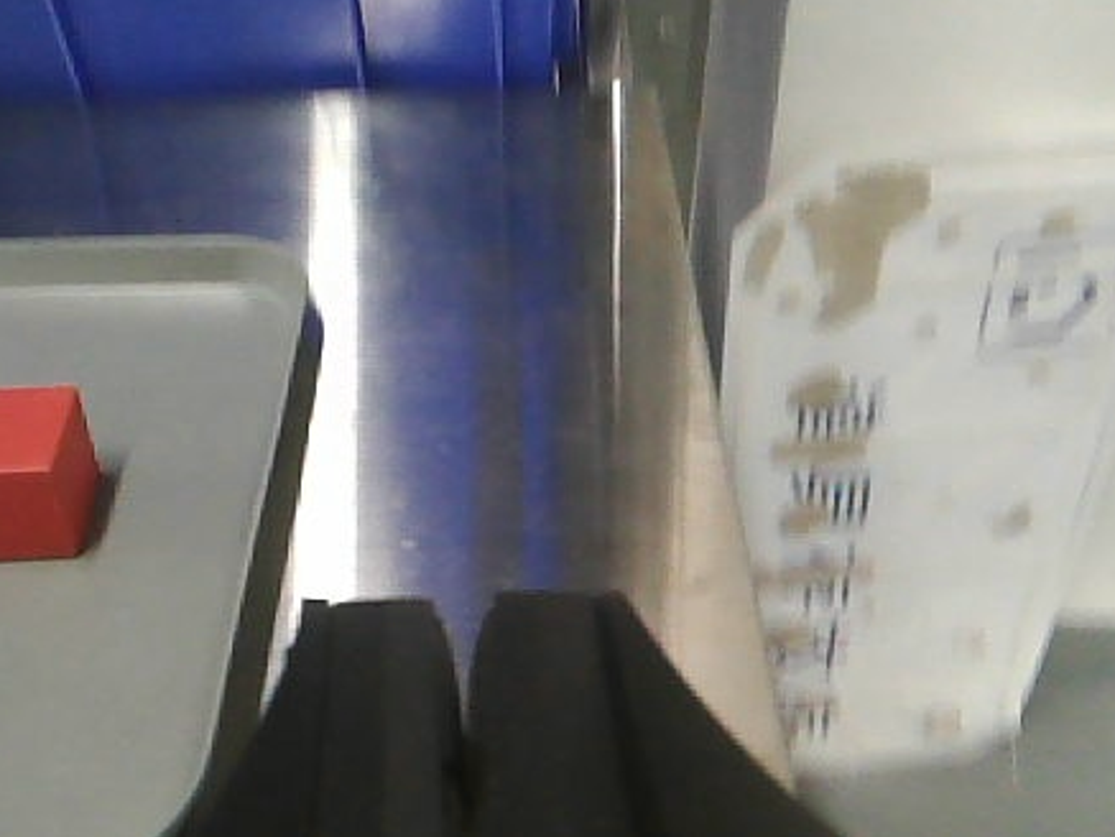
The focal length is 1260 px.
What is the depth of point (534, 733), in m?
0.09
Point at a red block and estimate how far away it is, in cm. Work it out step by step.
Location: (11, 465)
Edge pixels: (5, 388), (12, 559)
Size in the image = √((12 - 5)² + (559 - 388)²) = 171 px
Actual size ≈ 4.8 cm
Distance from the camera = focal length · actual size / size in the image = 1260 · 4.8 / 171 = 35.4 cm
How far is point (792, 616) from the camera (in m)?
1.11
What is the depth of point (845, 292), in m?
0.89
